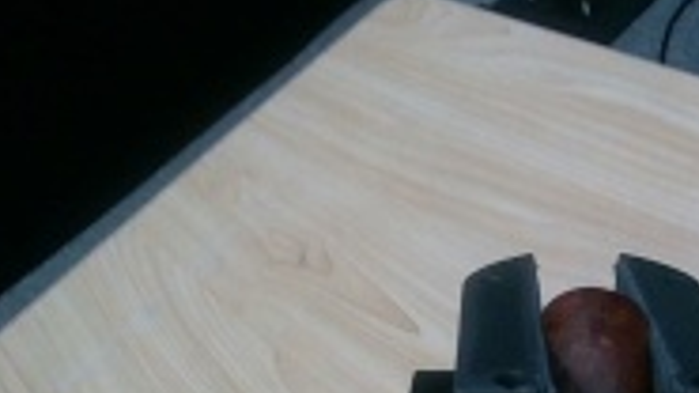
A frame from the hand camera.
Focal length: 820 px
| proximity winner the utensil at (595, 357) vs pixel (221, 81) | the utensil at (595, 357) |
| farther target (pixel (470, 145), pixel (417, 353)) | pixel (470, 145) |
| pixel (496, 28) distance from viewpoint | 20.3 in |
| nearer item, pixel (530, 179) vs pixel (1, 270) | pixel (530, 179) |
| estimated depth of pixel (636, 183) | 15.0 in |
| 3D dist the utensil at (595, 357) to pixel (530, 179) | 13.2 in |
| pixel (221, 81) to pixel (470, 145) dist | 39.6 in |
